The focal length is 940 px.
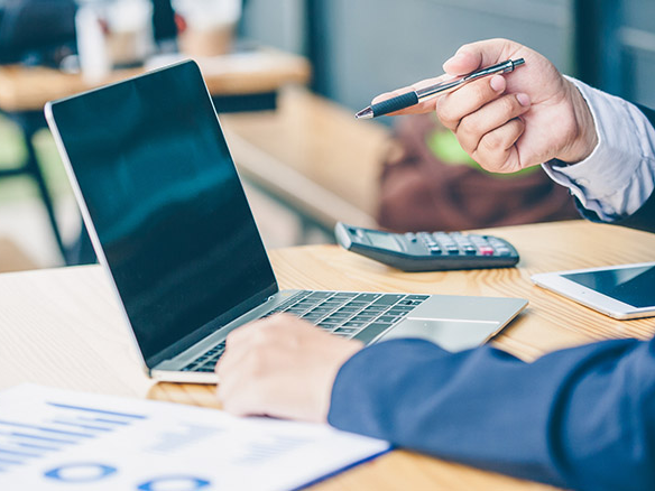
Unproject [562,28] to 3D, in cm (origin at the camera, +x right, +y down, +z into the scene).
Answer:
(67, -62, 271)

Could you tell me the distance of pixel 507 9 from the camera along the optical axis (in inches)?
116

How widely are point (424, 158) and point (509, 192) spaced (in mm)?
277

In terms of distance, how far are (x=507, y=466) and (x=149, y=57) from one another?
2.46 metres

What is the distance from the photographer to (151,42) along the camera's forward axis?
289 centimetres

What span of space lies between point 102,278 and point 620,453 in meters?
0.61

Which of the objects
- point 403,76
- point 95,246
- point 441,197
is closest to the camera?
point 95,246

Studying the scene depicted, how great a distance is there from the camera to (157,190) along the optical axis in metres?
0.78

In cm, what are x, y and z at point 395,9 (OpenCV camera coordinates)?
(27, -94, 375)

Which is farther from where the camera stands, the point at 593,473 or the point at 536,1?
the point at 536,1

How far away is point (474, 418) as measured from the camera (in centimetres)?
58

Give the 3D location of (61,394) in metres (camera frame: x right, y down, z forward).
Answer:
(-0.20, 0.11, 0.70)

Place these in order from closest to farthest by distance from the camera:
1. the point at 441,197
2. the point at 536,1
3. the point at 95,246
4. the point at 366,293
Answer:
the point at 95,246, the point at 366,293, the point at 441,197, the point at 536,1

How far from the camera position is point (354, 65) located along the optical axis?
424cm

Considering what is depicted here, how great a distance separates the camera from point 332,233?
10.7 ft

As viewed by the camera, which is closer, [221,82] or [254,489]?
[254,489]

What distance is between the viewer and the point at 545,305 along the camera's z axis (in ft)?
2.93

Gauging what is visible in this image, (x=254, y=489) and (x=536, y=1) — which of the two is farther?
(x=536, y=1)

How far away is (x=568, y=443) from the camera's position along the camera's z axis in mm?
552

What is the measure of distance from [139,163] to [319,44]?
13.3 ft

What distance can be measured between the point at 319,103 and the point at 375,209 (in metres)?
1.71

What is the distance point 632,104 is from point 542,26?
1820 mm

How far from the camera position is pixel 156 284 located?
74cm
